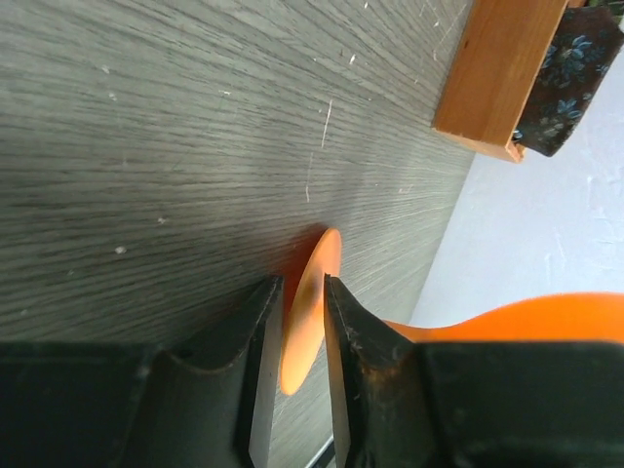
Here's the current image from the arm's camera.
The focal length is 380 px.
[request] For this image, determine the depth of pixel column 163, row 73. Round it. Use a full sentence.
[reply] The estimated depth of pixel column 163, row 73 from the camera is 8cm.
[request] For this image, determine the depth of pixel column 285, row 50. Round it. Use a full sentence.
[reply] The estimated depth of pixel column 285, row 50 from the camera is 11cm.
[request] For this image, determine the depth of pixel column 360, row 137. Round it. Use a full sentence.
[reply] The estimated depth of pixel column 360, row 137 from the camera is 17cm.
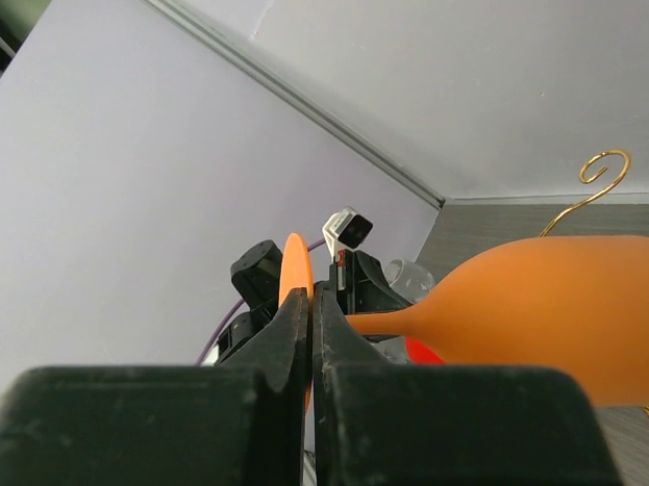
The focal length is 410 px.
[request] For this image, determine the depth of pixel column 185, row 375. Round it. Use a full sentence.
[reply] The estimated depth of pixel column 185, row 375 from the camera is 3cm.
[request] For this image, determine the depth of pixel column 473, row 24. Round it. Use a full sentence.
[reply] The estimated depth of pixel column 473, row 24 from the camera is 50cm.
[request] For this image, determine the depth of pixel column 512, row 312. Round it. Use a full sentence.
[reply] The estimated depth of pixel column 512, row 312 from the camera is 16cm.
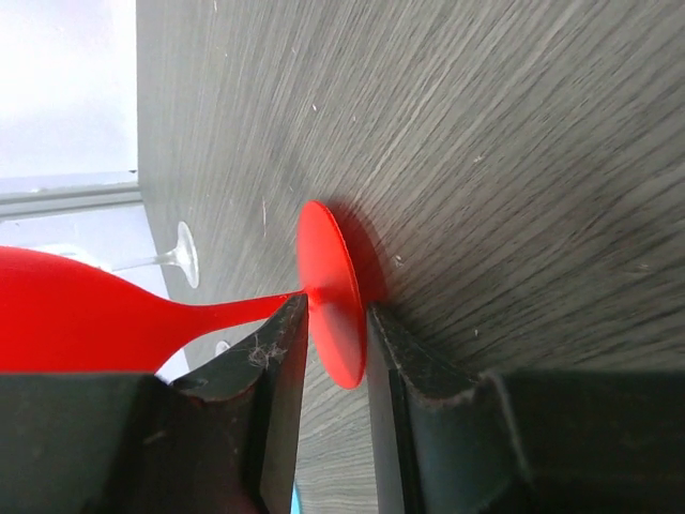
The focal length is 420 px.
[request] For this image, determine the depth of pixel column 581, row 431. Round it. Use a full sentence.
[reply] The estimated depth of pixel column 581, row 431 from the camera is 3cm.
[request] For this image, determine the depth of pixel column 92, row 343. Round it. Use a full sentence.
[reply] The estimated depth of pixel column 92, row 343 from the camera is 13cm.
[request] For this image, determine the depth of pixel column 373, row 55. Round it. Use a full sentence.
[reply] The estimated depth of pixel column 373, row 55 from the camera is 13cm.
